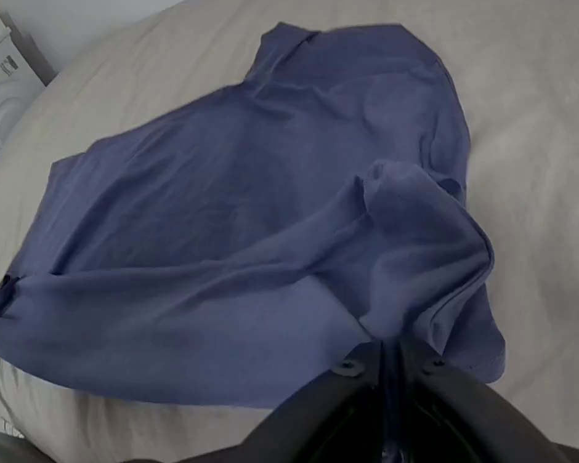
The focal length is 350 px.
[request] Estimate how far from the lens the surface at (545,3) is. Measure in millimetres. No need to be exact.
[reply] 274
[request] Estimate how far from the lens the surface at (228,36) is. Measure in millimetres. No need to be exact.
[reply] 545
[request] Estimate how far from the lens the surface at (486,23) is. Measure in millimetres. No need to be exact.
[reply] 298
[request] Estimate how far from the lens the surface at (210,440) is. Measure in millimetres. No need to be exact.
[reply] 231
